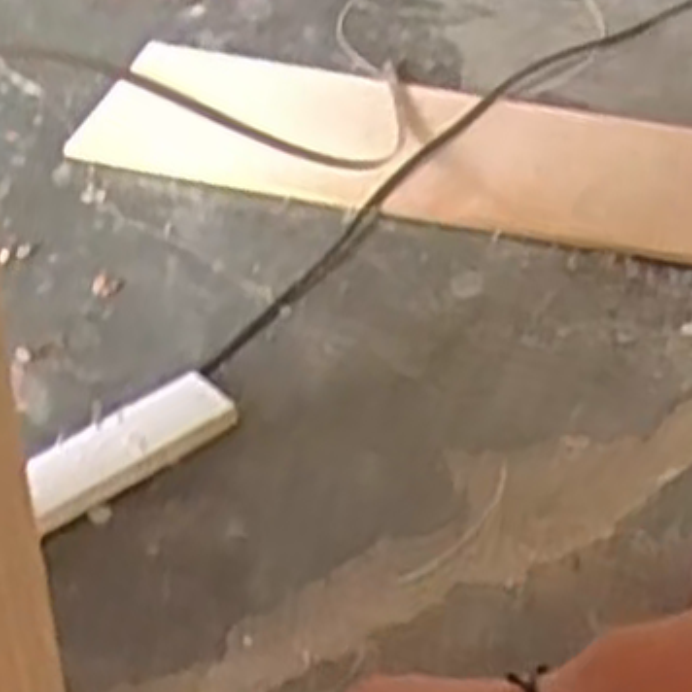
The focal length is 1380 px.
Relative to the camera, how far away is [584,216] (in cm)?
122.5

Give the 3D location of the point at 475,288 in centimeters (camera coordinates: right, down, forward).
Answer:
(11.1, -4.9, 119.0)

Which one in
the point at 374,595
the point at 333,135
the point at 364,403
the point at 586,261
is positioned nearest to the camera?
the point at 374,595

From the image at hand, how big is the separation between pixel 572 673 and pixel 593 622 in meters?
0.598

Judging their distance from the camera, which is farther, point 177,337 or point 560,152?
point 560,152

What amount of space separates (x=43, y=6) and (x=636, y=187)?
2.543 feet

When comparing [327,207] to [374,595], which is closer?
[374,595]

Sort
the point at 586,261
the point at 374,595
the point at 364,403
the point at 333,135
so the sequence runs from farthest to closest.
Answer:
the point at 333,135, the point at 586,261, the point at 364,403, the point at 374,595

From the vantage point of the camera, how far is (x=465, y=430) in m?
1.073

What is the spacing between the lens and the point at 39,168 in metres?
1.319

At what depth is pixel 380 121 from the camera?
139.3 cm

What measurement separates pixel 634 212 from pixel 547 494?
327mm

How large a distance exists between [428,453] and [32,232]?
436mm

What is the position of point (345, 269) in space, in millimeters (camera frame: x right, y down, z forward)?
(-1, -66, 1190)

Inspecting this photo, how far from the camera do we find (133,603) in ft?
3.096

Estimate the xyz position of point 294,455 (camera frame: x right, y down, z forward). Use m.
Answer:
(-0.039, 0.082, 1.038)

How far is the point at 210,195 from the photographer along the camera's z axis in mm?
1287

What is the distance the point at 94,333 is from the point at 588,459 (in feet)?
1.387

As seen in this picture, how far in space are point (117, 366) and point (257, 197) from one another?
0.238 m

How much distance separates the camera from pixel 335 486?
1026mm

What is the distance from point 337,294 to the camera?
1164 millimetres

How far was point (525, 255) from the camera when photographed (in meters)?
1.220

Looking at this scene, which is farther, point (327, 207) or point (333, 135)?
point (333, 135)
